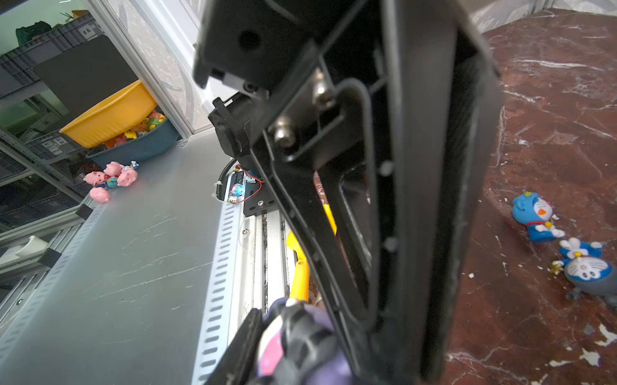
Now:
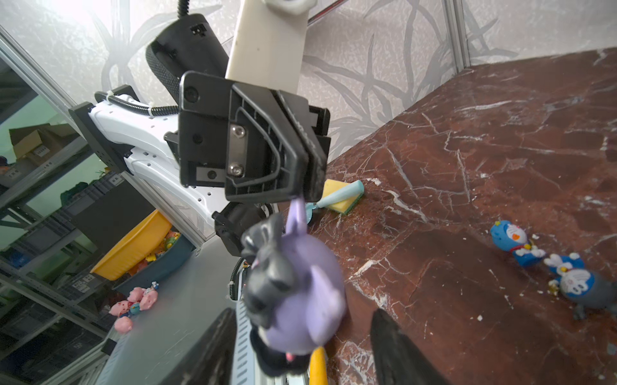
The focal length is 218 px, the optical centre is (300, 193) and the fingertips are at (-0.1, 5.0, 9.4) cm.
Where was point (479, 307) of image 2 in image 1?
[474, 266]
